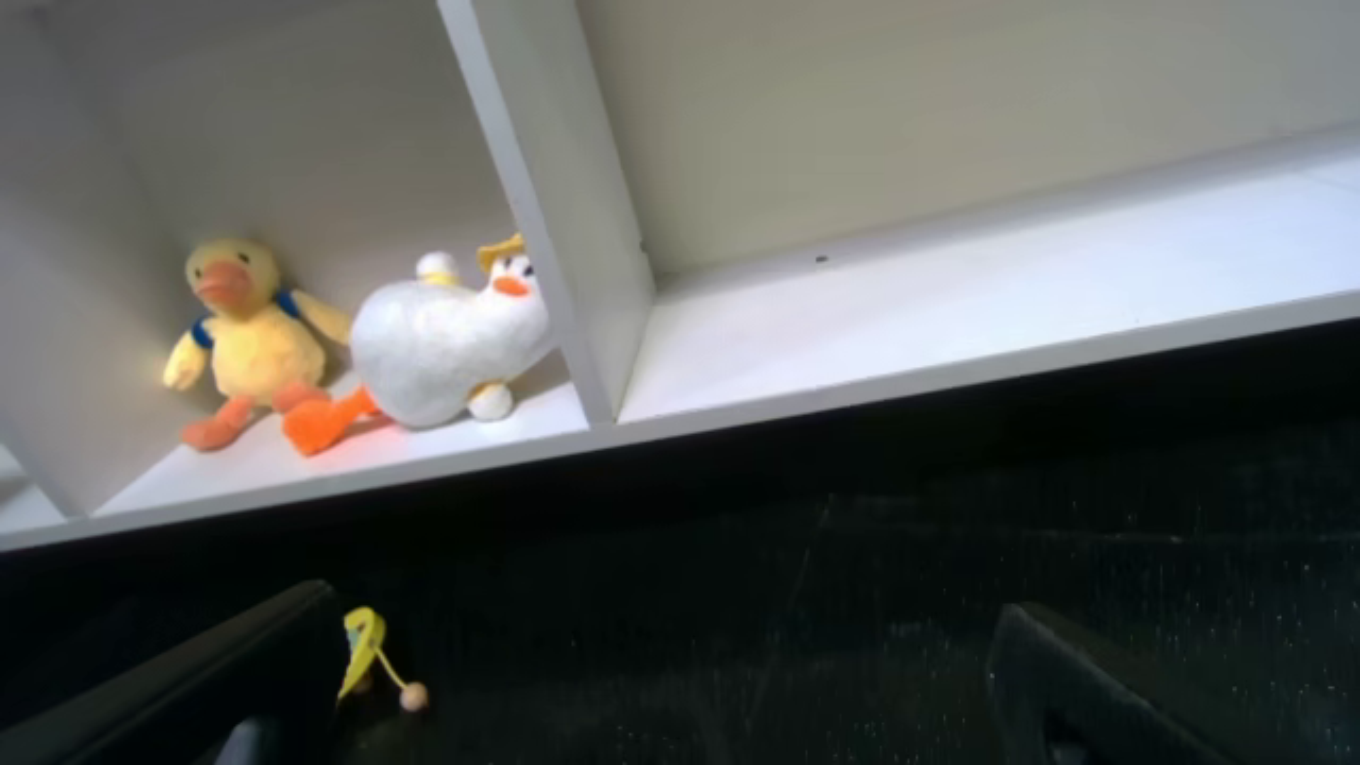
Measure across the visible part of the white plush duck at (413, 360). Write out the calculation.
True size: about 7.5 cm
Endpoints: (396, 283), (428, 426)
Size in pixels = sqrt((428 - 396)^2 + (426 - 283)^2) = 147 px
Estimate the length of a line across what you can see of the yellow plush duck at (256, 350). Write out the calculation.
True size: about 11.2 cm
Endpoints: (240, 431), (275, 261)
Size in pixels = sqrt((275 - 240)^2 + (431 - 261)^2) = 174 px
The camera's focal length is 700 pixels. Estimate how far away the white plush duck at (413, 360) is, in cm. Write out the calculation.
Depth = focal length * true size / size in pixels = 700 * 7.5 / 147 = 35.7 cm
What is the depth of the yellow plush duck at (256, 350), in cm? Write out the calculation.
Depth = focal length * true size / size in pixels = 700 * 11.2 / 174 = 45.1 cm
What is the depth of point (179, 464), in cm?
41.1
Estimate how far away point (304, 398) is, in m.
0.422
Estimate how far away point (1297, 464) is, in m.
0.314
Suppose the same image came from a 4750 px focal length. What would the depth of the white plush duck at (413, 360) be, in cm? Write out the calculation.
Depth = focal length * true size / size in pixels = 4750 * 7.5 / 147 = 242.3 cm
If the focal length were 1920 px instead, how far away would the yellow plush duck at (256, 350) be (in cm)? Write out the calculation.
Depth = focal length * true size / size in pixels = 1920 * 11.2 / 174 = 123.6 cm
